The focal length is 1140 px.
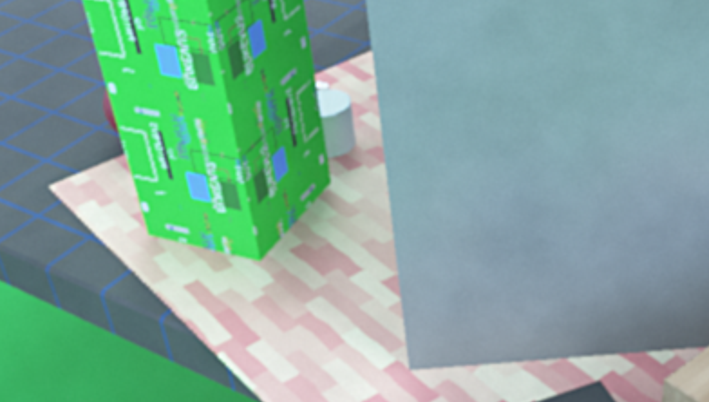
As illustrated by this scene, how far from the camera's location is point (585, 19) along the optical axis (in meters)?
0.383

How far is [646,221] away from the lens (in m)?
0.429

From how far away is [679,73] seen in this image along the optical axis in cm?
39.3

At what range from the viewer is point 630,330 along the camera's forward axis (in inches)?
18.12

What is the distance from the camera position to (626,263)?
44.1cm

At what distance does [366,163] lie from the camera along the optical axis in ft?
2.005

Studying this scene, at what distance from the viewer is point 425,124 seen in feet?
1.336
